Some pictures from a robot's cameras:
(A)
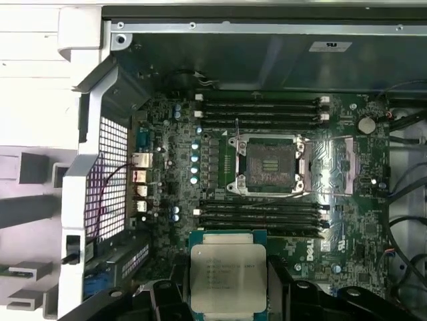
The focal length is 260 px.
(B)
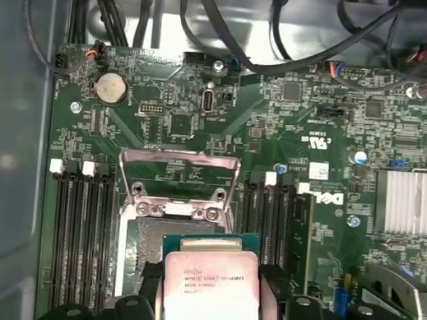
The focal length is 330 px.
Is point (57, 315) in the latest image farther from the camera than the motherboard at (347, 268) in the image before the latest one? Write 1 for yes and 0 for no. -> 0
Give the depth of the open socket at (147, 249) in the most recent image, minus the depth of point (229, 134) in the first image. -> -109 mm
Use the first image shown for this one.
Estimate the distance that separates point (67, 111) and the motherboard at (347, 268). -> 409 mm
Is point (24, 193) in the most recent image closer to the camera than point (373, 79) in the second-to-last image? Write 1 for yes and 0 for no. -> 1
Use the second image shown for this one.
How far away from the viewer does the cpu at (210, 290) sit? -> 146 mm
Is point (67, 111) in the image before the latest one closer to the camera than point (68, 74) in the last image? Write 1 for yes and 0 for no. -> 0
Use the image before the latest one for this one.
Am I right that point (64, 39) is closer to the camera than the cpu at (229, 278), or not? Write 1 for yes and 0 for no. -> 0
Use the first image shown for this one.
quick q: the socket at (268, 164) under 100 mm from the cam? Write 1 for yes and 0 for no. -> 0
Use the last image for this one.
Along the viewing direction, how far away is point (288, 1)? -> 242 mm
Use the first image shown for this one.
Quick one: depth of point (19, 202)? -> 289 mm
